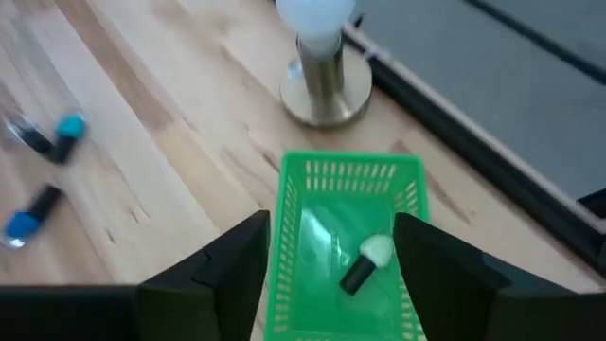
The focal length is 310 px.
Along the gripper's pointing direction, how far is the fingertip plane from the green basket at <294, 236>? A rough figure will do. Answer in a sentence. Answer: The approach-axis offset between the TCP and the green basket at <294, 236> is 131 mm.
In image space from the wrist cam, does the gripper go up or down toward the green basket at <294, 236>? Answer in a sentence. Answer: Judging by the wrist camera, the tool tip reaches alignment with the green basket at <294, 236> by moving down.
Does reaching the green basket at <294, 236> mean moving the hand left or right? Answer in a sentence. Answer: The green basket at <294, 236> is positioned to the gripper's left.
